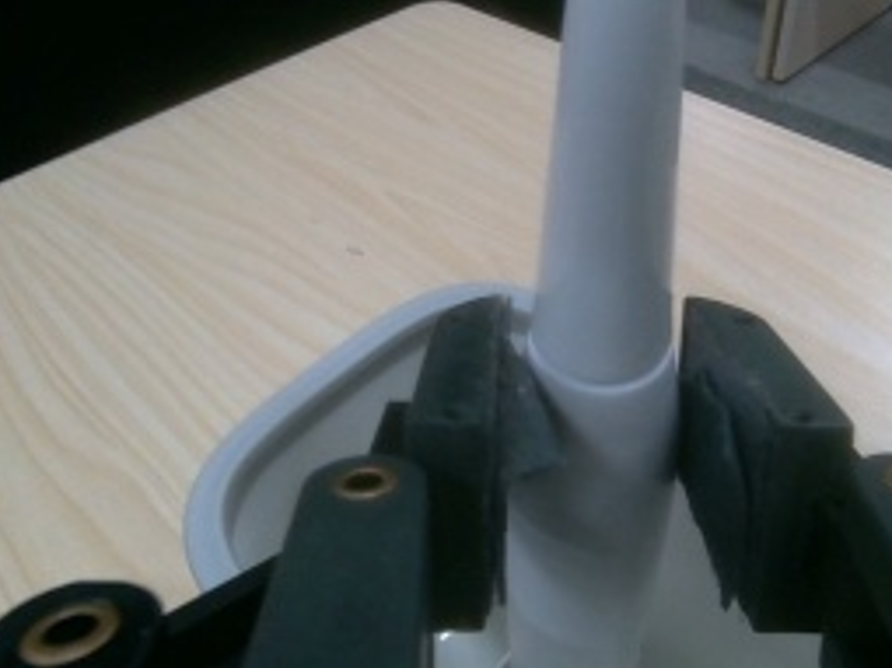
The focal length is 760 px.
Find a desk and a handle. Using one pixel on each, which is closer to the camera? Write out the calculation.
Desk: pixel (99, 292), depth: about 32.9 cm
Handle: pixel (620, 218), depth: about 8.0 cm
Compare the depths: 8.0 < 32.9
Answer: handle
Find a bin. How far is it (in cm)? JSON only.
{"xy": [292, 442], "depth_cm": 13.5}
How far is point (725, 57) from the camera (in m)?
2.110
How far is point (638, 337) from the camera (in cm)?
8.5
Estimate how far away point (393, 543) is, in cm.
6.2
